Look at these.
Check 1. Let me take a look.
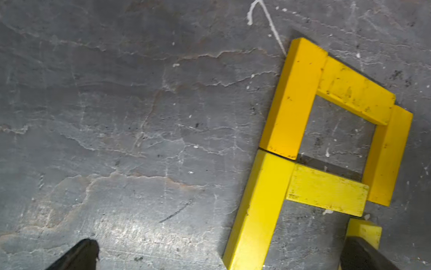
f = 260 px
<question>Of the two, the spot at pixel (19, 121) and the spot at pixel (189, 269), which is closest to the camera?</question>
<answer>The spot at pixel (19, 121), by the look of it.</answer>
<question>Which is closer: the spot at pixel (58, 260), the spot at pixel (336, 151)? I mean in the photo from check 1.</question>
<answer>The spot at pixel (58, 260) is in front.</answer>
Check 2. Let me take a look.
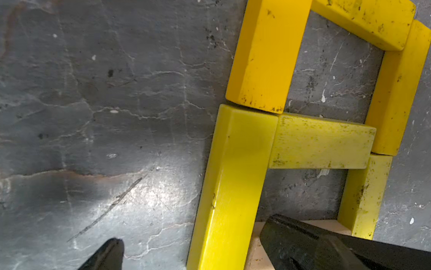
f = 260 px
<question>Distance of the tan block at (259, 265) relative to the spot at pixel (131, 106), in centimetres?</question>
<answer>That's roughly 11 cm.</answer>
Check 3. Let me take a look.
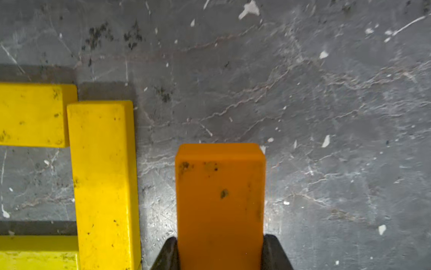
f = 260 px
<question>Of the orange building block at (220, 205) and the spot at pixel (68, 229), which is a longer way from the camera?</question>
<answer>Probably the spot at pixel (68, 229).</answer>
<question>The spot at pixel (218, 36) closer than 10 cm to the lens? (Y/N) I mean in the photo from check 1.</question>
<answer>N</answer>
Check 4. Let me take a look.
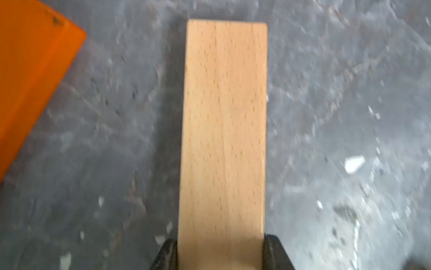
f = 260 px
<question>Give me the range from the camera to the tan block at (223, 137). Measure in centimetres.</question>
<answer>Close to 9 cm.</answer>
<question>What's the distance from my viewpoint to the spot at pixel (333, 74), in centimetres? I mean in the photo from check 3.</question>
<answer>That's 14 cm.</answer>
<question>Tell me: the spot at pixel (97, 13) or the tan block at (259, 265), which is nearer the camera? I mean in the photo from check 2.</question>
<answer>the spot at pixel (97, 13)</answer>
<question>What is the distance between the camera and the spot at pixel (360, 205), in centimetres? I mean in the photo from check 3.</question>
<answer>15 cm from the camera.</answer>
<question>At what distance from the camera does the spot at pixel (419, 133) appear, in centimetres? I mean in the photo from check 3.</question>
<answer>It's 14 cm away.</answer>
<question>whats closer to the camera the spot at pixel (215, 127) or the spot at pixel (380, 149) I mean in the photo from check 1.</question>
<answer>The spot at pixel (215, 127) is the nearer one.</answer>
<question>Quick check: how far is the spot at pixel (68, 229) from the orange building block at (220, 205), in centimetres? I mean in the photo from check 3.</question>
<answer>About 12 cm, straight-line.</answer>
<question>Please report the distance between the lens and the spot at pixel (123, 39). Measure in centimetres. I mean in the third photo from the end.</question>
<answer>The camera is 11 cm from the spot at pixel (123, 39).</answer>
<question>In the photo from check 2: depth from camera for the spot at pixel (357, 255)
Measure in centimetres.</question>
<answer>10 cm.</answer>
